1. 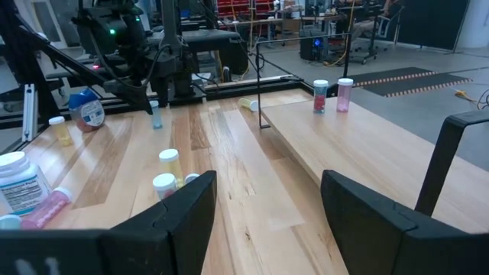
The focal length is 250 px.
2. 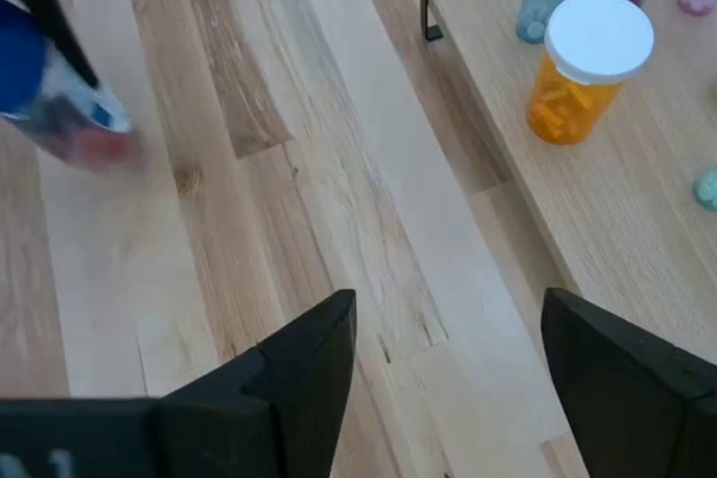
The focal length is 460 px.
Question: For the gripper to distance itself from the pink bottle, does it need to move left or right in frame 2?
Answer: left

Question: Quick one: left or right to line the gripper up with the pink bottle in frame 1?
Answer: left

